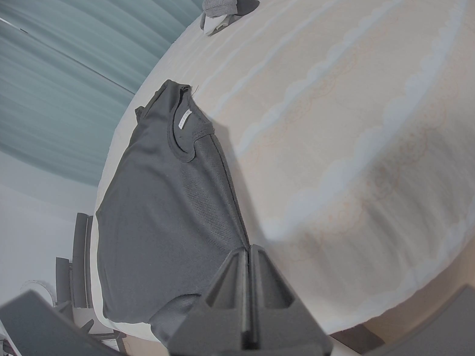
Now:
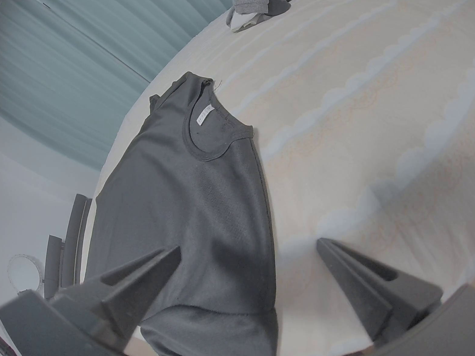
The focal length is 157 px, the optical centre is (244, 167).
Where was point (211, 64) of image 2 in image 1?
[189, 70]
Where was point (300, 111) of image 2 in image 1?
[266, 107]
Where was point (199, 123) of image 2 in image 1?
[180, 128]
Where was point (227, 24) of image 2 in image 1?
[202, 28]
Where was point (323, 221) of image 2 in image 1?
[291, 204]
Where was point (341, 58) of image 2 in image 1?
[303, 50]
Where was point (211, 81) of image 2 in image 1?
[188, 87]
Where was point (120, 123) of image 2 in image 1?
[110, 137]
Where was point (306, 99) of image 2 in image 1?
[272, 94]
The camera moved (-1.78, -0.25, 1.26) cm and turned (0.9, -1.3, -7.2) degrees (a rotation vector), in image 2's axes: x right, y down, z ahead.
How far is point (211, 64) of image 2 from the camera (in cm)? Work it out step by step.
In image 1: (189, 70)
Lens distortion: too large to triangulate
Estimated depth ≈ 30.8 cm
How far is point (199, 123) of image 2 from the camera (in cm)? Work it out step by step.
In image 1: (180, 128)
Lens distortion: small
Corrected for the turn = (180, 128) rotated by (-0.9, 1.3, 7.2) degrees = (190, 124)
Disparity in x = 190 − 199 = -9 px, too small to triangulate
Estimated depth ≈ 20.4 cm
